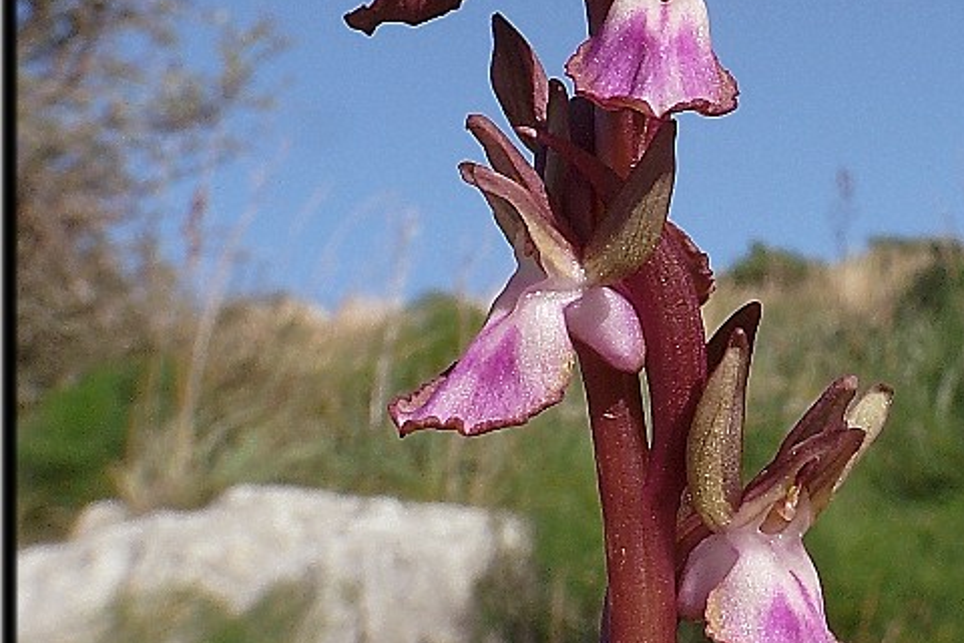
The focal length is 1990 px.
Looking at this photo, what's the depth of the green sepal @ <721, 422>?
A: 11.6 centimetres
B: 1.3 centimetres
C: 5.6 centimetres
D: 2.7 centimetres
A: 11.6 centimetres
